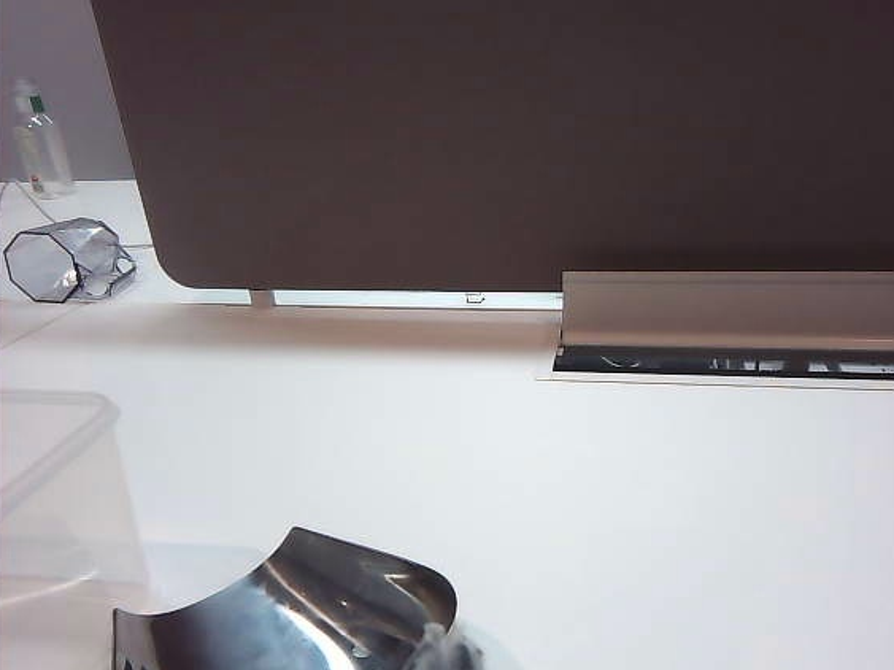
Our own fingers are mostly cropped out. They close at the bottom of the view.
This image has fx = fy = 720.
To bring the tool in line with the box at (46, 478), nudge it left.
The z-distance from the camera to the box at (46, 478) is 307 mm.
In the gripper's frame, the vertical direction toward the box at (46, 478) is down.
